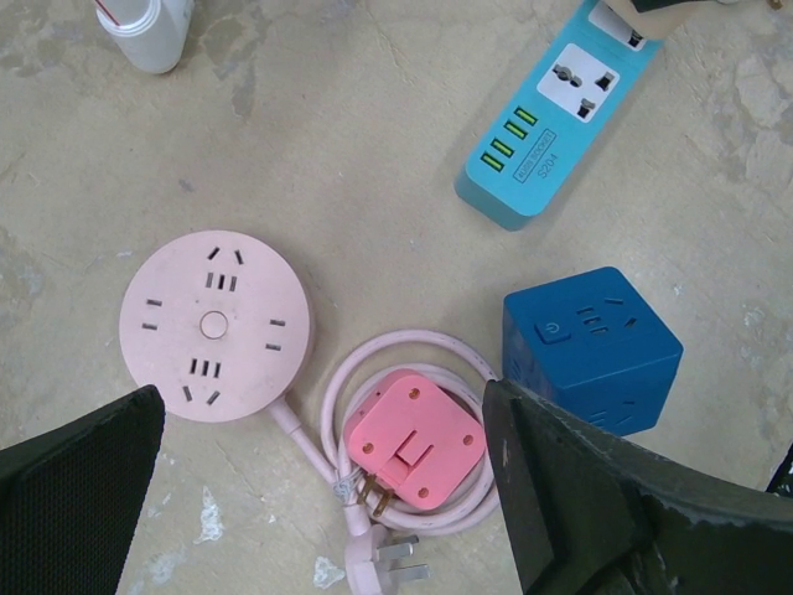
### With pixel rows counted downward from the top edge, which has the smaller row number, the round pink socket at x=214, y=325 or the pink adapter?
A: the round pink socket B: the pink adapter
A

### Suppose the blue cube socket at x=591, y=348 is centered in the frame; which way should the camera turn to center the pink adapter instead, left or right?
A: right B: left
B

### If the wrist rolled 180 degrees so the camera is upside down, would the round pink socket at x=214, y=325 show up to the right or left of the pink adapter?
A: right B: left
A

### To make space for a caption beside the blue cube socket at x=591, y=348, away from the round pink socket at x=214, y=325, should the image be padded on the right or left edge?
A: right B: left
A

